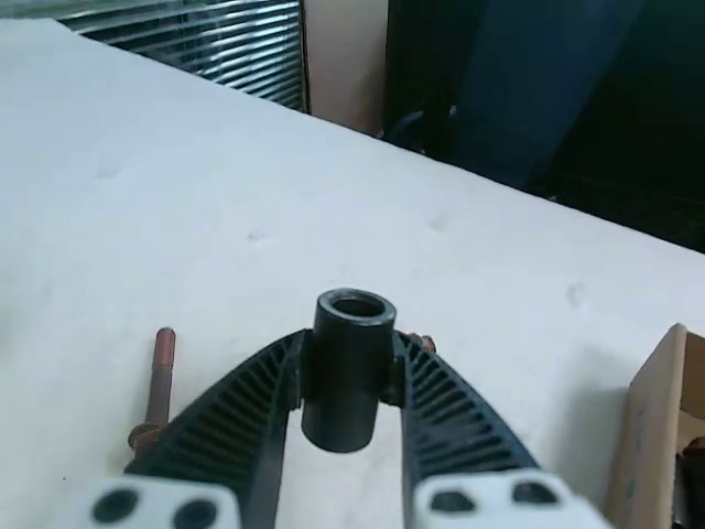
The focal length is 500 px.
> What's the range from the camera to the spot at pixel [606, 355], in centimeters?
about 32.7 centimeters
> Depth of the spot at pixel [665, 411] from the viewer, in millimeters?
about 221 millimeters
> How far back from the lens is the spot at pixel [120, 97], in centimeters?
about 53.8 centimeters
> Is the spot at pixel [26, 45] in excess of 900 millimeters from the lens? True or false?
false
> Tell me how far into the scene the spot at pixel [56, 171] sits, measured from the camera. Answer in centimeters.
about 40.4 centimeters
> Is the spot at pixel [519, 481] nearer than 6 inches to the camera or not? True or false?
true
